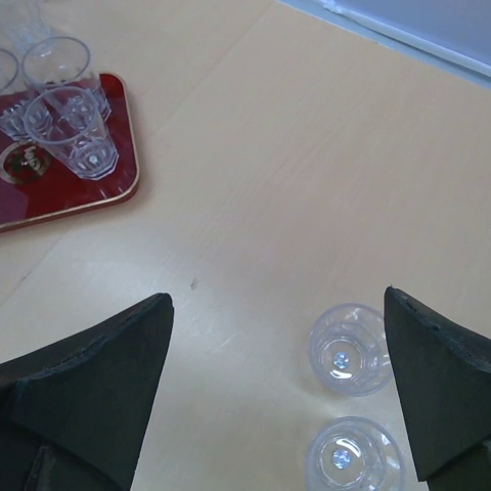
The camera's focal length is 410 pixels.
Test item: indicate whether the tray at <15, 186> is located left or right of the gripper.
(1) right
(2) left

2

Depth estimate for the tray at <15, 186>, please.
(1) 725 mm
(2) 225 mm
(3) 1301 mm
(4) 404 mm

4

